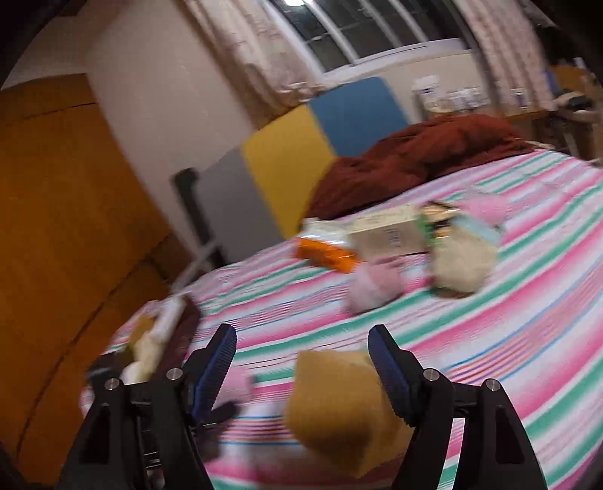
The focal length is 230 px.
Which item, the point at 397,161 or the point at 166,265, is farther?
the point at 166,265

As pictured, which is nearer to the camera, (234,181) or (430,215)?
(430,215)

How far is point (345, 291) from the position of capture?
297 mm

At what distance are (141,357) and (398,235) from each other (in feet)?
1.42

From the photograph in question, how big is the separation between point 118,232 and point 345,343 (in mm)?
1475

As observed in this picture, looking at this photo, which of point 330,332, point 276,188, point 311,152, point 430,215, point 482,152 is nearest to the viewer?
point 330,332

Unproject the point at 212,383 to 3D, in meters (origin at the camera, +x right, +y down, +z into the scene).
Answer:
(-0.034, 0.046, 0.076)

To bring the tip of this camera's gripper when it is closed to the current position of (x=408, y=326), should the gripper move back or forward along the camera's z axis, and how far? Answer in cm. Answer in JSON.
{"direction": "forward", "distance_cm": 7.3}

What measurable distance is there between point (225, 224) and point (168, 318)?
0.87 meters

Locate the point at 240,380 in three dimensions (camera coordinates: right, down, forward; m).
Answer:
(-0.069, 0.135, 0.240)

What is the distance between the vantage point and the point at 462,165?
1.296 ft

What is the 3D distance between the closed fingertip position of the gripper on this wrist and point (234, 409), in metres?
0.14

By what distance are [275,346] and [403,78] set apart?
1386mm

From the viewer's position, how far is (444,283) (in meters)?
0.19

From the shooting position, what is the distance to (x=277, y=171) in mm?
989

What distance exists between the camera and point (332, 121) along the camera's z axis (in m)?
0.85

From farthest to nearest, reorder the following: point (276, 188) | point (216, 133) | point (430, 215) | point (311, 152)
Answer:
1. point (216, 133)
2. point (276, 188)
3. point (311, 152)
4. point (430, 215)

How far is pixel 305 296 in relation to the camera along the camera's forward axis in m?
0.33

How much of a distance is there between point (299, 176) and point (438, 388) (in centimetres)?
101.0

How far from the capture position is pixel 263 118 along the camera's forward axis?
40.06 inches

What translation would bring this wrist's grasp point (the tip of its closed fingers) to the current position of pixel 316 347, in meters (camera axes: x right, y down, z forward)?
(0.016, 0.054, 0.113)

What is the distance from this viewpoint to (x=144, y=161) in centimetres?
127.9

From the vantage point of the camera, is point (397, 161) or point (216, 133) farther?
point (216, 133)

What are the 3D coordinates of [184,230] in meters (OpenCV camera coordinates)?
(-0.867, -0.250, 1.565)

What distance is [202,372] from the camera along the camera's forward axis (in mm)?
74

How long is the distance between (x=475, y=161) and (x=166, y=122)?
1.64 m

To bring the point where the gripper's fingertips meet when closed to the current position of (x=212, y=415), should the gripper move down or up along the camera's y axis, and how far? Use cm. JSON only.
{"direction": "down", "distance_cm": 10.7}
